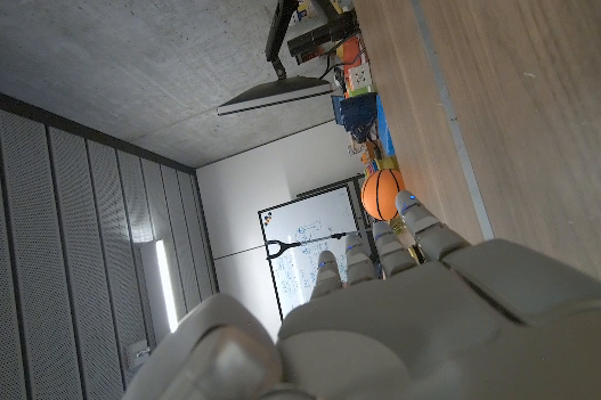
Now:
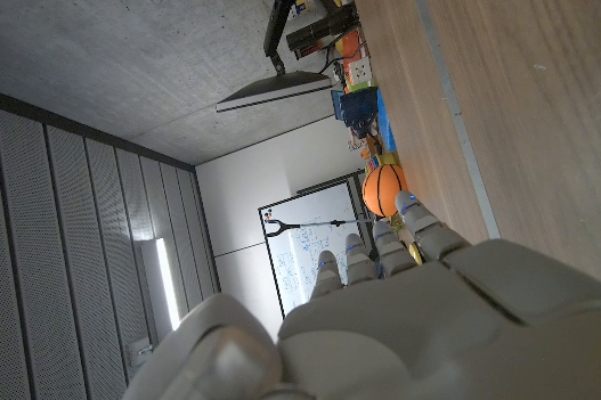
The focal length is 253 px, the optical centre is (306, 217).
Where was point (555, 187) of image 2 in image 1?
[546, 190]
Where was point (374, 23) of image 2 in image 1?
[374, 30]
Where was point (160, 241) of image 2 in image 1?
[159, 242]
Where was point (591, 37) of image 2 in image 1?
[575, 47]
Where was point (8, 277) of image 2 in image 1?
[7, 277]
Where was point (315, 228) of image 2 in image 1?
[315, 232]
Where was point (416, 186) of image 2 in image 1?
[415, 190]
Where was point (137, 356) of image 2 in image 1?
[134, 358]
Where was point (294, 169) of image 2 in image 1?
[295, 172]
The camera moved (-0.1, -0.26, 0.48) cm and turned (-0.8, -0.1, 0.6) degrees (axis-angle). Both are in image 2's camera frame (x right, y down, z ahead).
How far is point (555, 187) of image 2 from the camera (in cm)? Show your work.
Same point in image 1: (546, 190)
Lens distortion: small
With the camera's turn undone = (546, 190) rotated by (0.8, 0.1, -0.6) degrees = (547, 184)
Shift in x = 547 - 555 = -8 px, too small to triangulate
Depth ≈ 15.2 cm
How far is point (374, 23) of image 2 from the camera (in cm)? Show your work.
Same point in image 1: (374, 30)
Lens distortion: small, but non-square pixels can throw off triangulation
Depth ≈ 43.8 cm
